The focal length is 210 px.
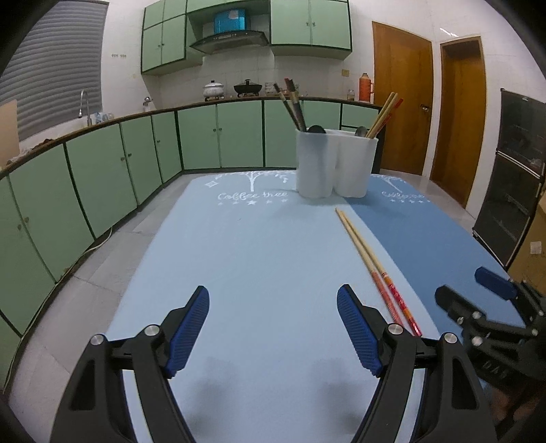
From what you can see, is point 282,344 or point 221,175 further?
point 221,175

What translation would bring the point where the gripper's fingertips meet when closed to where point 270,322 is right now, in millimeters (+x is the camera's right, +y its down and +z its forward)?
(-2, 46, 44)

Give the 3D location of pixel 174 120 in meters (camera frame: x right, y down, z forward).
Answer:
(-1.043, -1.173, 1.807)

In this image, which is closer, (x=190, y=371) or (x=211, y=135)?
(x=190, y=371)

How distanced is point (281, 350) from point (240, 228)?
189 millimetres

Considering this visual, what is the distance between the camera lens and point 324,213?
33.7 centimetres

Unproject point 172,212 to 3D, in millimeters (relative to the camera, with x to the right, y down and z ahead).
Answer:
(-181, -34, 345)

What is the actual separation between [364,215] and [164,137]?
2036 mm

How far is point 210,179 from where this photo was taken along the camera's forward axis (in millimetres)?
469

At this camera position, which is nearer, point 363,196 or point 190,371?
point 190,371

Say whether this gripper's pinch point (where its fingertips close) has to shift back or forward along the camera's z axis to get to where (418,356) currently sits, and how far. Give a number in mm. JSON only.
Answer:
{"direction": "back", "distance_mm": 74}

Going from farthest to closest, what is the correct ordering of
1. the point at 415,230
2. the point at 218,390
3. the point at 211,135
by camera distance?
the point at 211,135 → the point at 415,230 → the point at 218,390

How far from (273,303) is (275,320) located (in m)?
0.019

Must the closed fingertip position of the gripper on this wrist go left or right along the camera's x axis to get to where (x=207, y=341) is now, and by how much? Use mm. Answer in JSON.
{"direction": "left", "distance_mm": 55}

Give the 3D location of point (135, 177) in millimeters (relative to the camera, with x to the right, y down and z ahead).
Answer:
(-1091, -435, 1363)

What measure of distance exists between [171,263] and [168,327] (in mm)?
183

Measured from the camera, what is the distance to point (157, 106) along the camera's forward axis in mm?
2073

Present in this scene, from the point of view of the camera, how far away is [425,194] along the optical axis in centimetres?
175.0

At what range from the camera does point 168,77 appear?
1951 mm

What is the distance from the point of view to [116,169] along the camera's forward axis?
1141 mm

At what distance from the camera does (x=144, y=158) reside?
1448mm

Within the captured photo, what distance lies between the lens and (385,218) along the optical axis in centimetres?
32.4

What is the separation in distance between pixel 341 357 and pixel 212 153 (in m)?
2.224

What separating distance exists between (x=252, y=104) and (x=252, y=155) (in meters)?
0.523

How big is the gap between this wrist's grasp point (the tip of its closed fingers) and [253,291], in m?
0.082

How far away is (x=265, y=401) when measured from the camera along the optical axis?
0.114m

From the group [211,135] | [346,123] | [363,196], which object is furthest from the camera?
[211,135]
